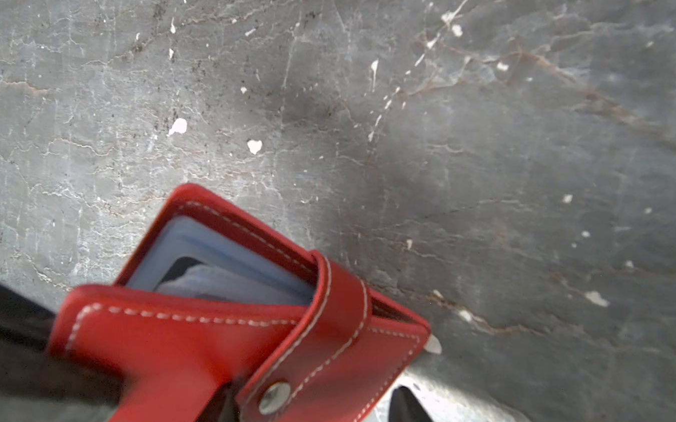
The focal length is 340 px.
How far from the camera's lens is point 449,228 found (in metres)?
0.132

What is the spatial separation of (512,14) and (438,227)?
7.6 centimetres

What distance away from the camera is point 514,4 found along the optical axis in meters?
0.123

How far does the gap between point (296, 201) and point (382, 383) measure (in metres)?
0.078

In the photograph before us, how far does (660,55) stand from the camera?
11.0cm

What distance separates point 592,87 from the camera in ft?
0.380

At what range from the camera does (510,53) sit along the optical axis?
0.406 feet

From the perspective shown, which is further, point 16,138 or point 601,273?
point 16,138

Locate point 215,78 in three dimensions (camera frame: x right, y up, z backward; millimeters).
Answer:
(-63, 64, -170)

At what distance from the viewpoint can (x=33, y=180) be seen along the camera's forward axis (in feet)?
0.765

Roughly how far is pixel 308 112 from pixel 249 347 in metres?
0.102

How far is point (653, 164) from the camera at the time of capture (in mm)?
111

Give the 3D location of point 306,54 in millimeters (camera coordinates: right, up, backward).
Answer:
(-15, 66, -152)

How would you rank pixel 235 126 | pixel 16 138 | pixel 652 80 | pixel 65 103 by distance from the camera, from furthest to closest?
1. pixel 16 138
2. pixel 65 103
3. pixel 235 126
4. pixel 652 80

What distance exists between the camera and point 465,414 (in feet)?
0.431

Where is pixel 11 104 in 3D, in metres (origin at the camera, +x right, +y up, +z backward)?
(-0.250, 0.076, -0.243)

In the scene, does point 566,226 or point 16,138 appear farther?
point 16,138

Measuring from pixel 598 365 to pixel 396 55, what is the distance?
0.125 metres

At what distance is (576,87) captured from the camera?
0.385 ft

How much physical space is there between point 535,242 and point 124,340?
12.6cm

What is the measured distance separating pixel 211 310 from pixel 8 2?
33.1cm

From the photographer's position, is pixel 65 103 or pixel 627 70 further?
pixel 65 103

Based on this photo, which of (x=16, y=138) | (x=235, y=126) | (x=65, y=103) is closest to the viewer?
(x=235, y=126)
